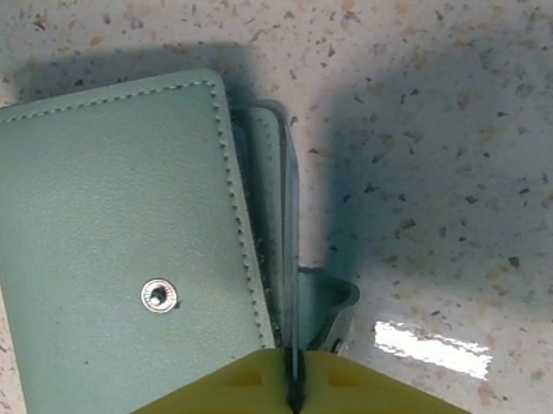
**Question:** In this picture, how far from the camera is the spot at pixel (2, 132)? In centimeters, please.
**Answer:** About 13.7 cm

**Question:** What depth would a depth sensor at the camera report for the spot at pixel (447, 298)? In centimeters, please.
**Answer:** About 13.4 cm

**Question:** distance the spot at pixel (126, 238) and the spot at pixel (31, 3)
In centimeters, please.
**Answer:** About 7.2 cm

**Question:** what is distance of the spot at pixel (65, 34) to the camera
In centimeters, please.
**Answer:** About 14.8 cm

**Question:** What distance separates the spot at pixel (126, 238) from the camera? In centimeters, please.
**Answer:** About 13.5 cm

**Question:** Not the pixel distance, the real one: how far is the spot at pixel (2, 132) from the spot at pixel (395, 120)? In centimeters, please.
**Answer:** About 9.7 cm

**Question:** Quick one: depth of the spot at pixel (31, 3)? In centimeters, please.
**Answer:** About 14.9 cm

